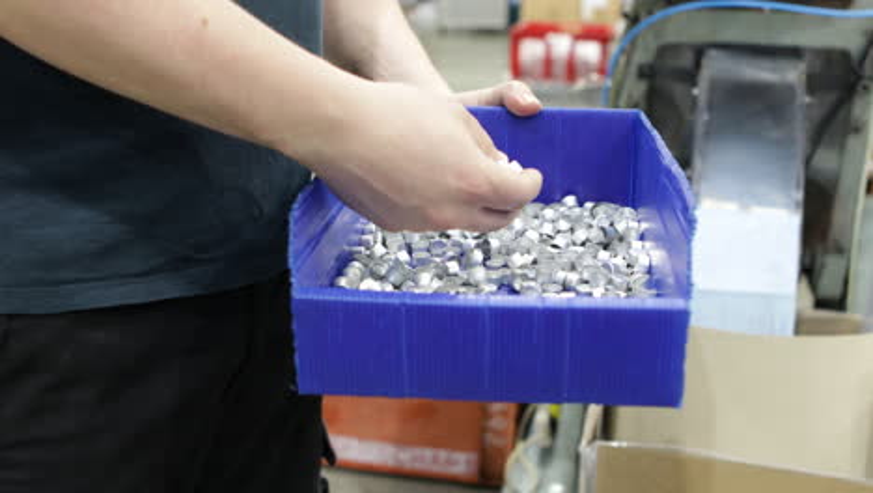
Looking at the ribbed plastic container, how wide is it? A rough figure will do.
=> 26 cm.
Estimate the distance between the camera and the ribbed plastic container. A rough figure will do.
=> 71 cm.
